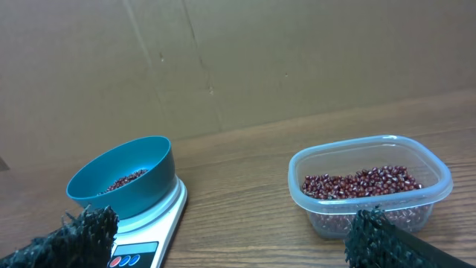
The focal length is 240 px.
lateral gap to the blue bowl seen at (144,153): 17.9 centimeters left
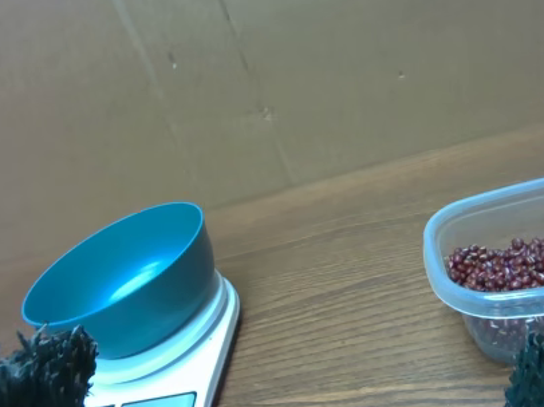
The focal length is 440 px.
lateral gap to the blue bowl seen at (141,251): 18.0 centimeters left
